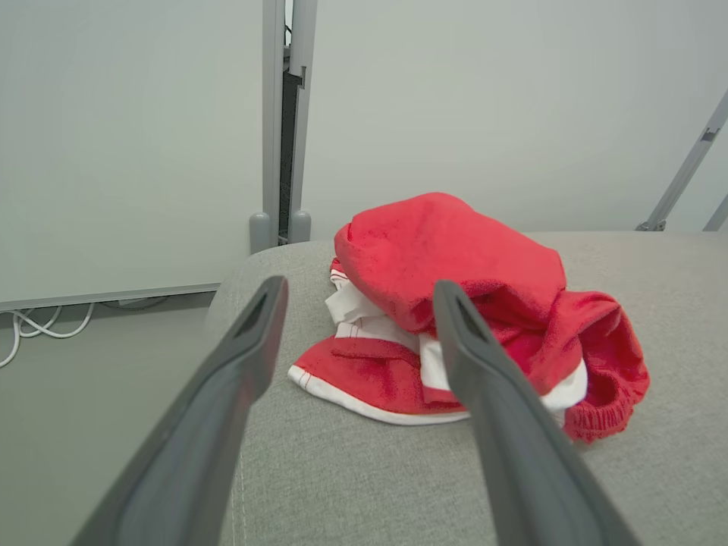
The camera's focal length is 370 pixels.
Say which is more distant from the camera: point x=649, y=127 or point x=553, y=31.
point x=649, y=127
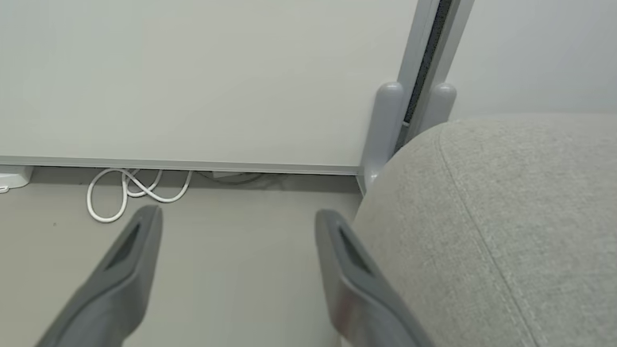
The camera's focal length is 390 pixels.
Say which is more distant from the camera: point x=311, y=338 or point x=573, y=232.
point x=311, y=338
